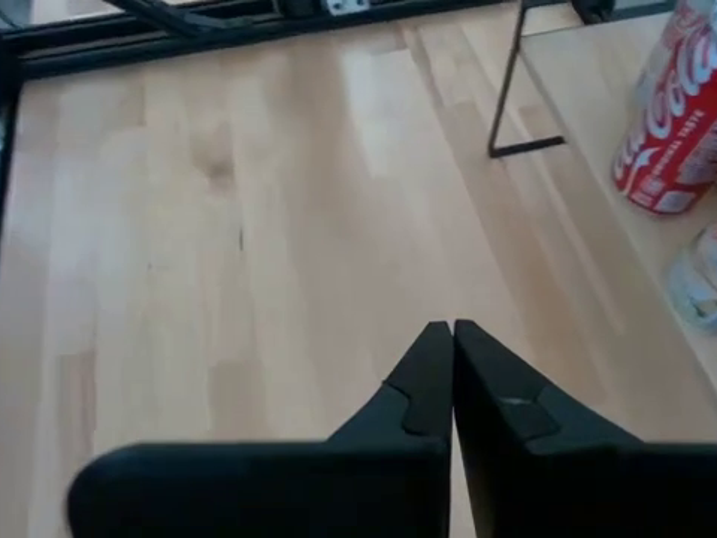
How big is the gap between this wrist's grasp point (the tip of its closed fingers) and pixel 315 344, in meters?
0.341

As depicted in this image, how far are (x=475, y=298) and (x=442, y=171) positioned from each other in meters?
0.153

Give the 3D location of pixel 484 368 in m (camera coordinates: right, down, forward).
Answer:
(0.021, 0.017, 0.081)

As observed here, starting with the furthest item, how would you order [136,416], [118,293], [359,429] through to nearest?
[118,293] > [136,416] > [359,429]

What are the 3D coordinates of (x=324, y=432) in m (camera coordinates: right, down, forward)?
(-0.027, 0.135, 0.404)

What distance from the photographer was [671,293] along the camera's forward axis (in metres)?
0.278

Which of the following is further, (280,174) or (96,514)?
(280,174)

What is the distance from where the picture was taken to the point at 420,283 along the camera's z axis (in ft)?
1.512

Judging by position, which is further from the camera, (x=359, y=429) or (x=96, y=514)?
(x=359, y=429)

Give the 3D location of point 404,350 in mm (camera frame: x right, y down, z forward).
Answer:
(42, 73, 431)

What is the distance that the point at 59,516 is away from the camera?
392mm

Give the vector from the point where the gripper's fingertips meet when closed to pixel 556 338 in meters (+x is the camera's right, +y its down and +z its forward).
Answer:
(0.159, 0.044, 0.318)

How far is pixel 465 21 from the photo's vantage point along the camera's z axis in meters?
0.636

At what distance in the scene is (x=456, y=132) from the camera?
0.546m

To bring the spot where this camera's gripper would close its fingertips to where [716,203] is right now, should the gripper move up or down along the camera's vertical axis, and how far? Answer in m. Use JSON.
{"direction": "up", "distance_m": 0.063}

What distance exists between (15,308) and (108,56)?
1.073ft

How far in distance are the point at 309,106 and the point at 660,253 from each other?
1.368ft

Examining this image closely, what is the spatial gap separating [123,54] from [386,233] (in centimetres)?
40.9

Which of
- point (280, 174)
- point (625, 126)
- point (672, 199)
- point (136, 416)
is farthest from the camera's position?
point (280, 174)

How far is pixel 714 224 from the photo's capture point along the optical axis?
24.2cm

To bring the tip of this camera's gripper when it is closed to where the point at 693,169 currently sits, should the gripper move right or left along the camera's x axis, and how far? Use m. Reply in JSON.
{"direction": "right", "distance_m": 0.174}

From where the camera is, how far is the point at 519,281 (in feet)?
1.491

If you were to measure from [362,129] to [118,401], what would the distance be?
0.364 m

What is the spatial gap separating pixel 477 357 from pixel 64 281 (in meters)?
0.503

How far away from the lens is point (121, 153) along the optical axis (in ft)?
1.842

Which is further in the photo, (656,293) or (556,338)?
(556,338)

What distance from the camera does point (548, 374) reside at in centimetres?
41.1
